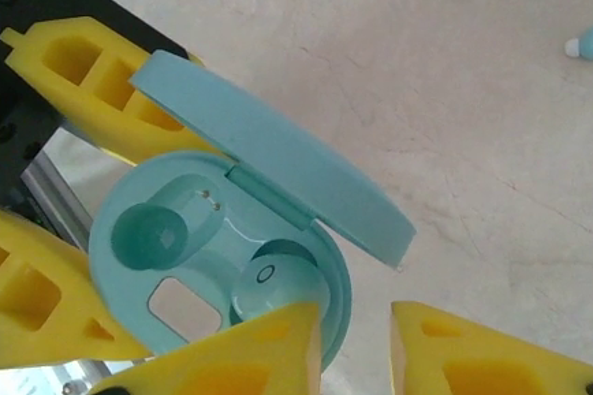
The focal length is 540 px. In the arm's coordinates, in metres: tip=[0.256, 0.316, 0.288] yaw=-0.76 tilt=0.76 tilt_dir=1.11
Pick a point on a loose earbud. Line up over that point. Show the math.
Loose earbud: pixel (588, 43)
Spot straight below the gripper: (469, 286)
Gap right in the image ≈ 0.087 m
Gap up in the image ≈ 0.151 m
Image right, in the arm's axes = (cos(yaw), sin(yaw)) = (cos(-0.76), sin(-0.76)) = (0.725, -0.689)
Image up, in the arm's axes = (-sin(yaw), cos(yaw)) = (0.689, 0.725)
Move = gap right × image right + gap up × image up = 0.087 × (0.725, -0.689) + 0.151 × (0.689, 0.725) = (0.167, 0.050) m
New position = tip + move = (0.256, 0.316) + (0.167, 0.050) = (0.423, 0.366) m
Distance to move = √(0.167² + 0.050²) = 0.174 m
Lined up before moving (within 0.02 m)? 0.174 ≥ 0.02, so no
